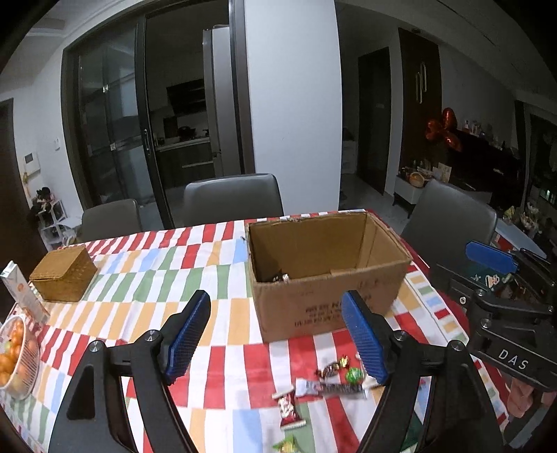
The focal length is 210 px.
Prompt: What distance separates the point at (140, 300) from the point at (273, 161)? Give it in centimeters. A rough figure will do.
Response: Estimated: 117 centimeters.

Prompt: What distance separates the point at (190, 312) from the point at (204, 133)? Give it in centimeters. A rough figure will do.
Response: Estimated: 361 centimeters.

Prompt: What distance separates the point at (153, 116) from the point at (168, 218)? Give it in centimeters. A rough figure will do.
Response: Estimated: 255 centimeters.

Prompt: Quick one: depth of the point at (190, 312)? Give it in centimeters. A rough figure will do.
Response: I'd estimate 9 centimeters.

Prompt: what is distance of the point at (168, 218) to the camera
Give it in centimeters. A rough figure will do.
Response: The depth is 156 centimeters.

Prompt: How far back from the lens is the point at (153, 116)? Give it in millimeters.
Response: About 2762 millimeters from the camera.

